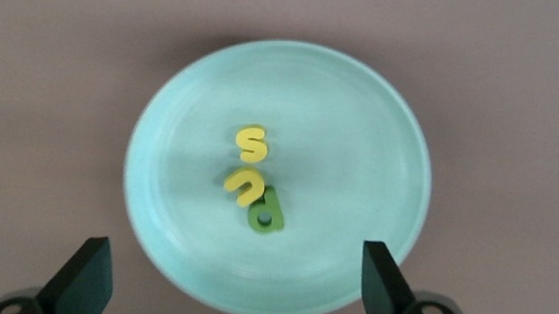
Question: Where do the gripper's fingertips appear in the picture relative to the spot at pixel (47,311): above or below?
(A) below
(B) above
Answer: (B)

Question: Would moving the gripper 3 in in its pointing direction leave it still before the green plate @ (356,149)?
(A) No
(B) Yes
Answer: (B)

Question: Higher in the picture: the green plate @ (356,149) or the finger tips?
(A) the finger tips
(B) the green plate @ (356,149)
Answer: (B)

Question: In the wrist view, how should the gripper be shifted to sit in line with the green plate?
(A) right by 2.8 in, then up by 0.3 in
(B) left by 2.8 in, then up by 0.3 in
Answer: (A)

